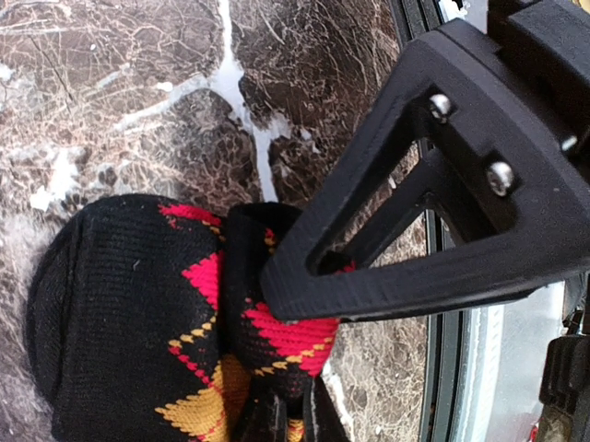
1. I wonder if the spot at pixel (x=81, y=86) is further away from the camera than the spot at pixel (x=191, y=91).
nope
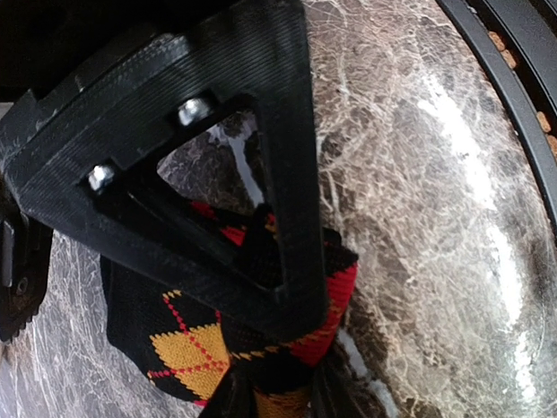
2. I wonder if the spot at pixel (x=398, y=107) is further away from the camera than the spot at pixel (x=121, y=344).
nope
